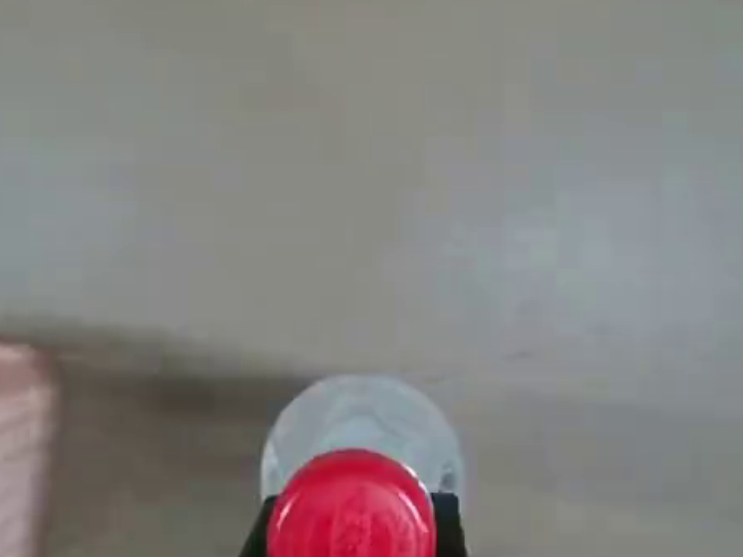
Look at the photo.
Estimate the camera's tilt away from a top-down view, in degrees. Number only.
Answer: 5
